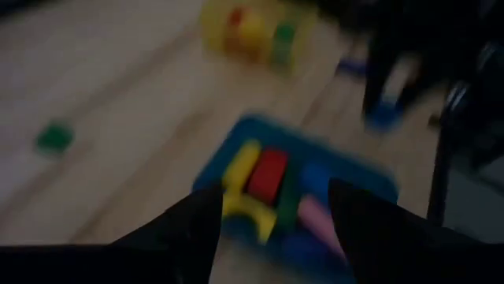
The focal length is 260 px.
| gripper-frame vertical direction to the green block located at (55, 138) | down |
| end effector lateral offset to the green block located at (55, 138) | left by 264 mm |
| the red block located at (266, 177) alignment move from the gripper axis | right by 4 mm / down by 78 mm |
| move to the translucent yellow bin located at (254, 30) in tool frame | left by 10 mm / up by 89 mm / forward by 360 mm |
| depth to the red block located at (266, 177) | 288 mm |
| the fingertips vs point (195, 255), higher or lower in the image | higher |
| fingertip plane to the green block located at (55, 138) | 207 mm |
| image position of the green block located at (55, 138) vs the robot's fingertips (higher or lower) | higher |
